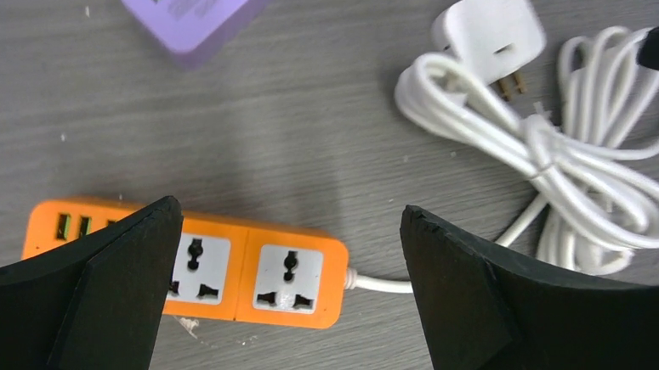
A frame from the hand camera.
Q: Based on the image, should the gripper go right or left to line up with the purple power strip at (194, 2)? Answer in JSON.
A: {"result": "left"}
Q: Tell me whether the orange power strip at (259, 272) is left or right of the orange socket block at (66, 218) in the image. Answer in JSON.
A: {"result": "right"}
Q: From the white adapter plug at (487, 30), in which camera directions and by how much does the orange power strip at (259, 272) lie? Left/right, up/down, forward/back please. (in cm) Count right and down and forward as positive. Answer in JSON.
A: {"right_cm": -14.2, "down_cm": 14.3, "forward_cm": -4.6}
Q: Image question: is the orange socket block at (66, 218) up or down from the purple power strip at (194, 2)? Answer in JSON.
A: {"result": "down"}
